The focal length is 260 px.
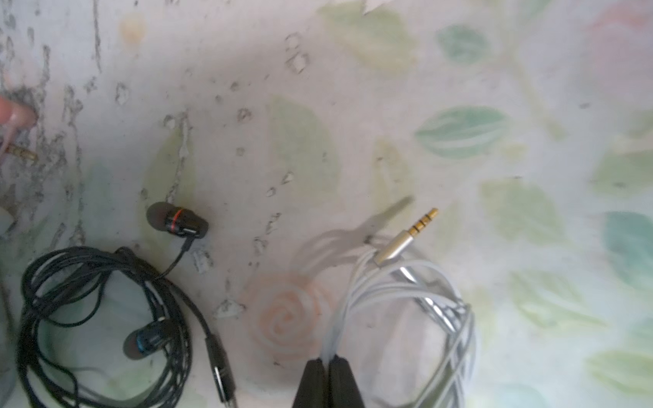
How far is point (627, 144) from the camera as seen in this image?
0.320 feet

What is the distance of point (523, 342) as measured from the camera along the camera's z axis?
0.334 ft

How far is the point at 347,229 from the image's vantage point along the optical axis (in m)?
0.11

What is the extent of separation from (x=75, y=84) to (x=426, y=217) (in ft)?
0.52

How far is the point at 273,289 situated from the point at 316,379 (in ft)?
0.14

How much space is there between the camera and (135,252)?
114mm

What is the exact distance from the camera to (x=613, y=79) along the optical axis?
0.10 metres

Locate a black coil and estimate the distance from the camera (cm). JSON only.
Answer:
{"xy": [105, 329], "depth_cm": 11.6}

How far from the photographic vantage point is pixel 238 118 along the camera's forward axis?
0.357 feet

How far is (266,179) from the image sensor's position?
0.356ft

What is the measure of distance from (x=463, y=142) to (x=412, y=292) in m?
0.06

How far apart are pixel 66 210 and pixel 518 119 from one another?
0.20m

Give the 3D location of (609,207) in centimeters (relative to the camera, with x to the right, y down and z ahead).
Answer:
(10.8, 0.1, 9.8)

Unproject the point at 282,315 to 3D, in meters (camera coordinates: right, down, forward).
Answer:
(-0.019, 0.045, 0.109)

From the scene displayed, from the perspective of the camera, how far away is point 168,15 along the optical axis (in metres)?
0.11
